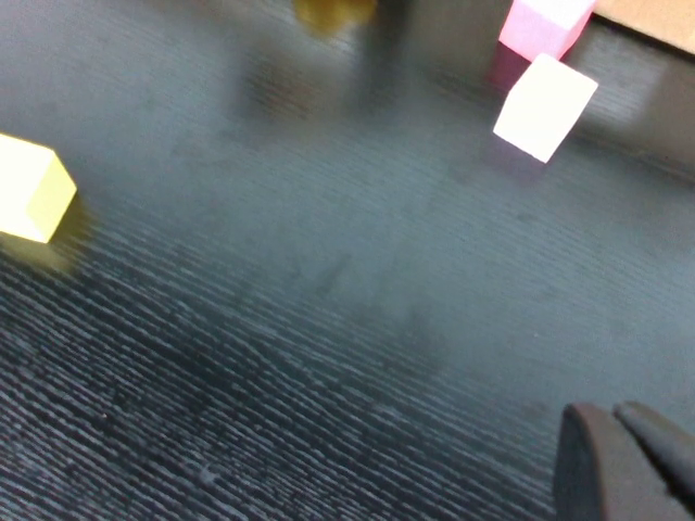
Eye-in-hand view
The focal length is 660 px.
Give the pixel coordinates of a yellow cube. (29, 190)
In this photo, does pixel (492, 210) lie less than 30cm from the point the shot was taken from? No
